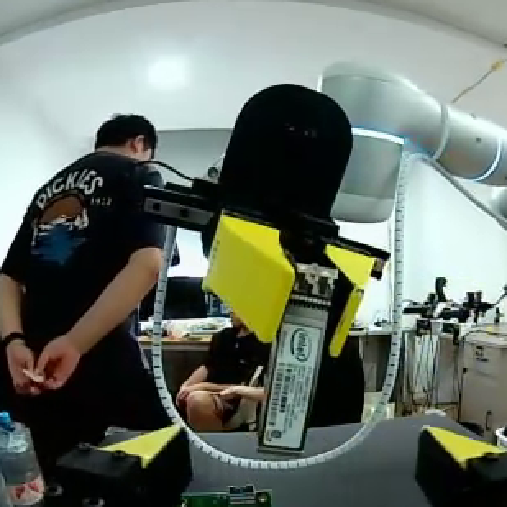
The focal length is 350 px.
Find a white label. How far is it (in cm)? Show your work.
Position in the image: (297, 340)
Opposite edges: (270, 383), (313, 390)
Span in the image = √((313 - 270)² + (390 - 383)²) = 44 px
Physical span ≈ 1.2 cm
Distance = focal length × physical span / span in the image = 350 × 1.2 / 44 = 9.5 cm
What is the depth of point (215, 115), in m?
2.60
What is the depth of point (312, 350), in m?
0.09
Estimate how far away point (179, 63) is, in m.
1.79
